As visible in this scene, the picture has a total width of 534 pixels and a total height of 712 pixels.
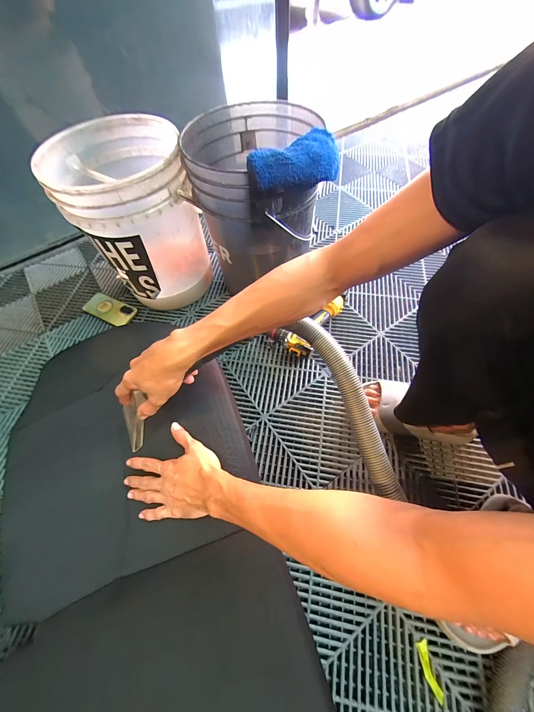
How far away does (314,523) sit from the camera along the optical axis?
9.85 inches

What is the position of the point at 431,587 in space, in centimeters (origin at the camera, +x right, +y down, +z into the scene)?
(11.9, 16.8, 18.4)

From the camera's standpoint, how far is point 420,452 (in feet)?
1.849

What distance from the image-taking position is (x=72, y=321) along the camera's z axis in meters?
0.786

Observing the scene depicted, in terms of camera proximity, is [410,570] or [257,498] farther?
[257,498]

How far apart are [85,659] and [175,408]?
0.362 m

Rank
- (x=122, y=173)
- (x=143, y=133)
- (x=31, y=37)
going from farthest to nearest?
1. (x=31, y=37)
2. (x=122, y=173)
3. (x=143, y=133)

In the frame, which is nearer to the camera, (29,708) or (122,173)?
(29,708)

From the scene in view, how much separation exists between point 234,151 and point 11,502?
948 millimetres

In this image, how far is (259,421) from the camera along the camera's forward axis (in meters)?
0.614

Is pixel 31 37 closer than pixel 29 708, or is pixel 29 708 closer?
pixel 29 708

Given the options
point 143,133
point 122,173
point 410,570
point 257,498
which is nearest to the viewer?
point 410,570

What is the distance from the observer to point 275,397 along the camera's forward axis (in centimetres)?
64.6

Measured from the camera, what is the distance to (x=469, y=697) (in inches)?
15.60

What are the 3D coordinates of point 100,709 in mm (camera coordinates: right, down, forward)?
(-216, 458, 329)

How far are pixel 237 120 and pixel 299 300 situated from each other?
1.786ft

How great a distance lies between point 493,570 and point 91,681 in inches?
20.57

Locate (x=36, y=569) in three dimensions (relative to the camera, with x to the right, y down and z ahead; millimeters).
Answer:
(-407, 377, 449)

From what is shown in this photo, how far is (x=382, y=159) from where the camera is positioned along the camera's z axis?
1.117m

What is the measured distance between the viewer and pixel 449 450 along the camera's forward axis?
0.563 m

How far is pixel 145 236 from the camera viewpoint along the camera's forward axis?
1.820 ft

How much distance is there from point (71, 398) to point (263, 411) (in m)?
0.417

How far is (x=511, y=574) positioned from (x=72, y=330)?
984 millimetres
